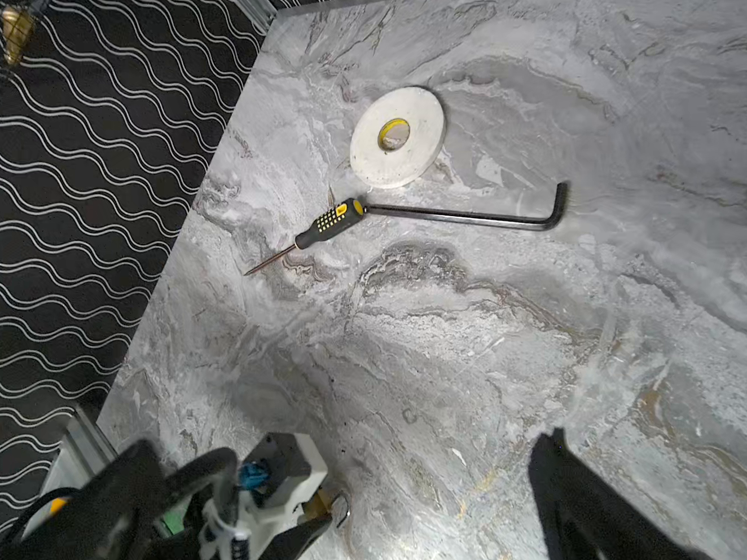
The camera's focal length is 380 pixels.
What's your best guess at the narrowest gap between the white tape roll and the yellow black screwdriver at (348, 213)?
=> 3 cm
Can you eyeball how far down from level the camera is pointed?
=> 59°
